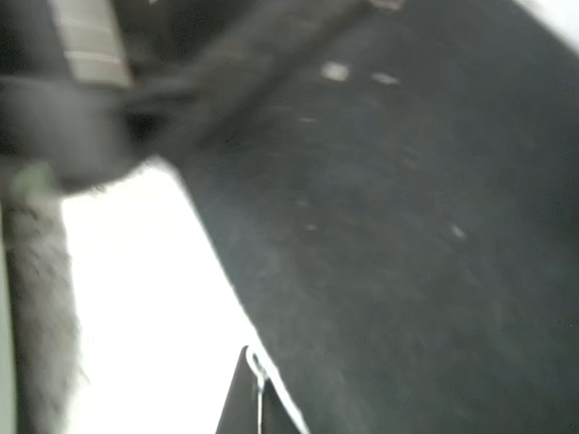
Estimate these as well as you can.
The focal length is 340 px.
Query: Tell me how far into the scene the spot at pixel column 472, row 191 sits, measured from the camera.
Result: Approx. 0.098 m.
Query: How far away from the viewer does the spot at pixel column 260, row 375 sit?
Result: Approx. 0.087 m.
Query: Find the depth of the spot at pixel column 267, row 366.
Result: Approx. 0.093 m.
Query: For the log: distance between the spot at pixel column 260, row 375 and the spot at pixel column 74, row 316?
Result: Approx. 0.086 m.
